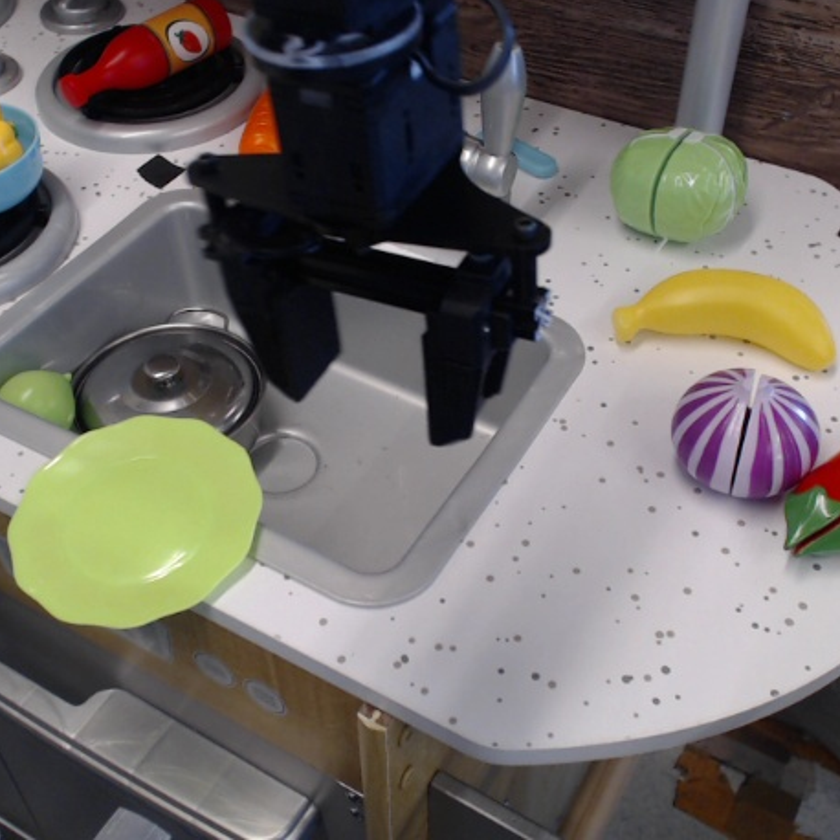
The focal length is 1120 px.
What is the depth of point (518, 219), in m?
0.263
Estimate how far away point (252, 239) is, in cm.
29.2
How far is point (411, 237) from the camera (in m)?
0.264
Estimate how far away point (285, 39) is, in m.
0.241
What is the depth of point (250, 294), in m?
0.298
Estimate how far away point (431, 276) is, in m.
0.280
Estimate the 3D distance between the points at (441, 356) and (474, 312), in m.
0.018
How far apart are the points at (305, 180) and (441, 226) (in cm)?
3.5
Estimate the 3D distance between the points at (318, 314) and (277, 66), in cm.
9.7
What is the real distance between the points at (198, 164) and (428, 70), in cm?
7.0
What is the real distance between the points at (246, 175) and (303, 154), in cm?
3.2
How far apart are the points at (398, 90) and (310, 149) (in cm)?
2.5
